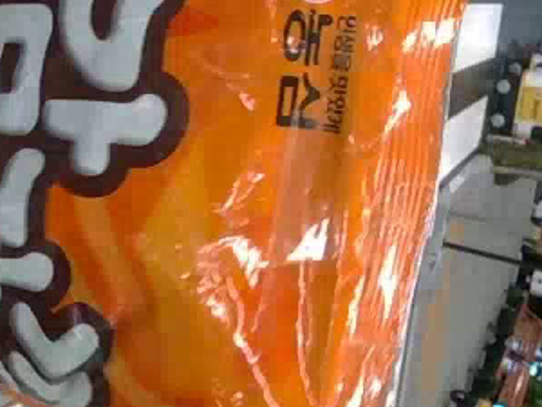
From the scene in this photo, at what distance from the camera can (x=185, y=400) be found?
145mm

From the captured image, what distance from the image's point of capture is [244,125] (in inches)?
5.48

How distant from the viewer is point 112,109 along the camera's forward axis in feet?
0.478

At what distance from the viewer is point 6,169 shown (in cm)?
15.5

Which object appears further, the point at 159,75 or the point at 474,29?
the point at 474,29

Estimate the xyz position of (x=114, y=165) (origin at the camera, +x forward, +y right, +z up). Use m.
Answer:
(0.146, -0.032, 0.008)

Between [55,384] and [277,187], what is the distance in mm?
68

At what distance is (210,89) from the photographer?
0.461 feet

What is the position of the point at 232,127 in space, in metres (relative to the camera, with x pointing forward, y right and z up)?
(0.139, -0.008, 0.015)

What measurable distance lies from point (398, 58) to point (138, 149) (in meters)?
0.055

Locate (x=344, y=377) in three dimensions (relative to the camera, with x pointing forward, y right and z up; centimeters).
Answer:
(14.5, 1.4, -3.4)

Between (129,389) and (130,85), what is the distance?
0.208 ft

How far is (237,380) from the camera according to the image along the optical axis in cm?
14.1

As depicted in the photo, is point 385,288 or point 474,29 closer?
point 385,288

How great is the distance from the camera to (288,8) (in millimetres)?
138

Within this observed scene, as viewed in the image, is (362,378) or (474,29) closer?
(362,378)

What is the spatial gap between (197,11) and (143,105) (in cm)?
2.2

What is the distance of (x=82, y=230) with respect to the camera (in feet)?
0.488

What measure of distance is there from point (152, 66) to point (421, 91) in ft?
0.181

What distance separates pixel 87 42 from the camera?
148 millimetres
